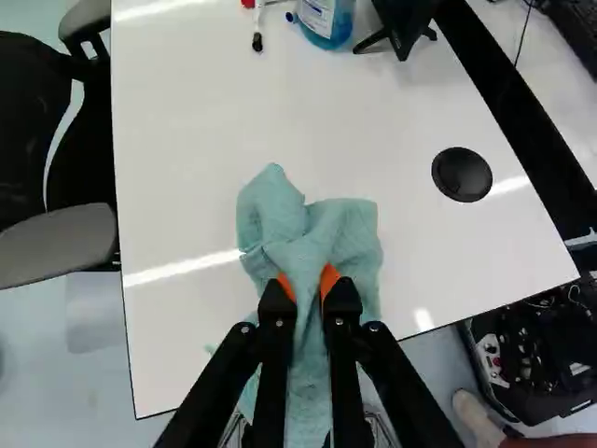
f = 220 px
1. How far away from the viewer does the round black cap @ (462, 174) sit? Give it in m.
~0.327 metres.
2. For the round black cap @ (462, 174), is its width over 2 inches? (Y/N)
Y.
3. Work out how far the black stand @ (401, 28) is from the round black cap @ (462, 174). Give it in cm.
~22.4 centimetres.
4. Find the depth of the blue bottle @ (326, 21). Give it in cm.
~34.3 centimetres.
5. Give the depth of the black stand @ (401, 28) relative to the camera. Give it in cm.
~30.8 centimetres.
